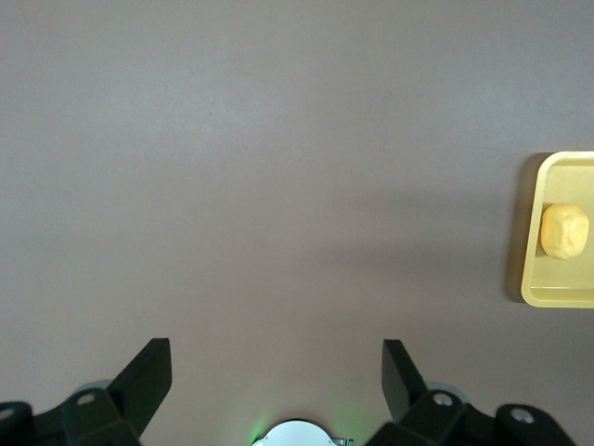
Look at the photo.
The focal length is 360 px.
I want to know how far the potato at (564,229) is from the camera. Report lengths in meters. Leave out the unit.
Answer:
0.571
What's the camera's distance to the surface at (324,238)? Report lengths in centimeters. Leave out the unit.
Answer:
63.2
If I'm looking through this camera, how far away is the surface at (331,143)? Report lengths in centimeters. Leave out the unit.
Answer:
59.6
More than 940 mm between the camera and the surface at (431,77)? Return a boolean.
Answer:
false
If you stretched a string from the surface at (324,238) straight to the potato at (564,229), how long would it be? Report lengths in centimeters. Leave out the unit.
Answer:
38.7
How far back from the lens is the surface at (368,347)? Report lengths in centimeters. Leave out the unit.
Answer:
67.4
